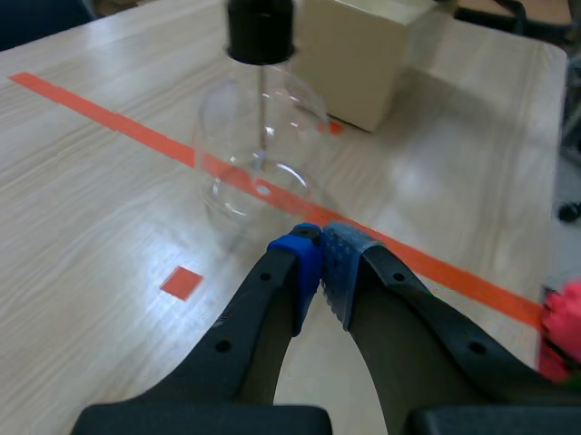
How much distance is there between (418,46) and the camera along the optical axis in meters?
0.334

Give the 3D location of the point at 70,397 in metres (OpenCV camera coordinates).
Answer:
(-0.112, 0.087, 0.177)

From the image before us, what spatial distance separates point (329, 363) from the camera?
0.653 feet

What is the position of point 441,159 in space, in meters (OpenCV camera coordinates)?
(0.140, -0.062, 0.335)

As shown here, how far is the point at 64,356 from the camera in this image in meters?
0.190

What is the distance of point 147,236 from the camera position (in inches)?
9.69

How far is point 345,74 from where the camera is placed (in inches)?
12.86

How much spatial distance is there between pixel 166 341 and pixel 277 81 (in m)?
0.159

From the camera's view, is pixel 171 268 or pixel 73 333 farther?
pixel 171 268

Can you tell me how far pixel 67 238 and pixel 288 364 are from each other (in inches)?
6.67

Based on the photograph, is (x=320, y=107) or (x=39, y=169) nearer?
(x=320, y=107)

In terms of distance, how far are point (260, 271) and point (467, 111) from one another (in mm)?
390

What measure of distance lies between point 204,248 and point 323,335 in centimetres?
9.9

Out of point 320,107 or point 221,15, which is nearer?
point 320,107

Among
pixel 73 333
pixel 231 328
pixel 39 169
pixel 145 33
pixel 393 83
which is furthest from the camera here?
pixel 145 33

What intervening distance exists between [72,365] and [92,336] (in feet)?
0.055

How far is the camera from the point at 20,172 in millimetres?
275

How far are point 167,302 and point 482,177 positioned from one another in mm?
284

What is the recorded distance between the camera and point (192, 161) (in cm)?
30.1

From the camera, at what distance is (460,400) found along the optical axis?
0.064 metres

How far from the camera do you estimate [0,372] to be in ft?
0.598

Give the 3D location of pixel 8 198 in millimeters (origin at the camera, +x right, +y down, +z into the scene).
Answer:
(-207, -19, 256)

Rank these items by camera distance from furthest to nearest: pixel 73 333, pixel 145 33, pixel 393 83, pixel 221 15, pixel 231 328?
pixel 221 15
pixel 145 33
pixel 393 83
pixel 73 333
pixel 231 328
